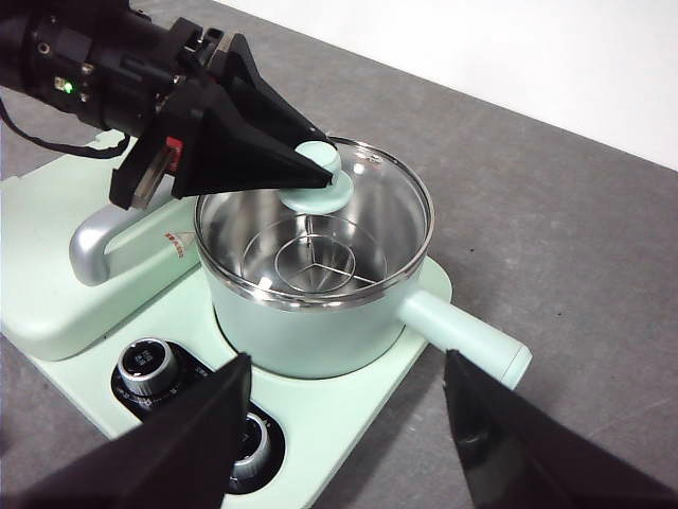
> How long would a straight line from pixel (574, 161) to pixel (360, 406) be?
(A) 46.5 centimetres (B) 76.5 centimetres (C) 17.2 centimetres (D) 28.3 centimetres
A
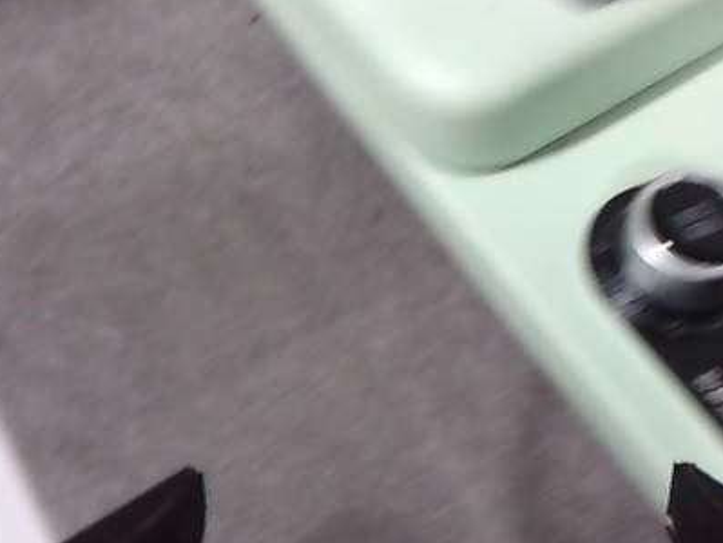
> How long would a straight line from pixel (430, 520) to pixel (504, 355) be?
(A) 2.7 centimetres (B) 5.9 centimetres
B
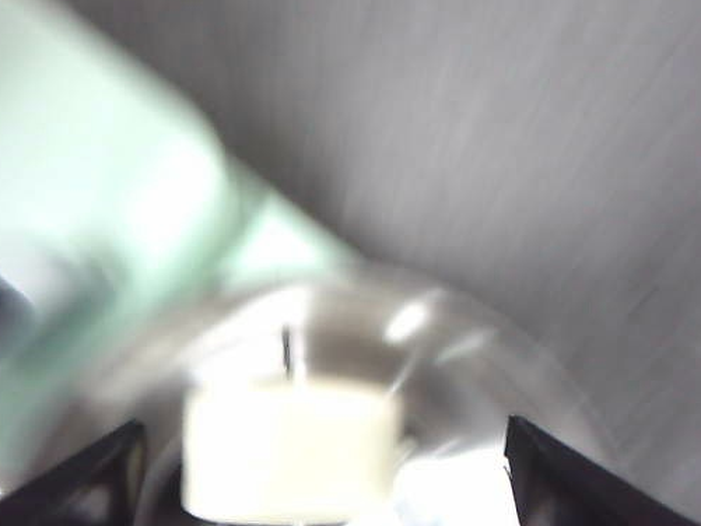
> How long would a straight line from pixel (637, 196) to pixel (687, 351) be?
(A) 7.9 centimetres (B) 5.4 centimetres (C) 3.7 centimetres
A
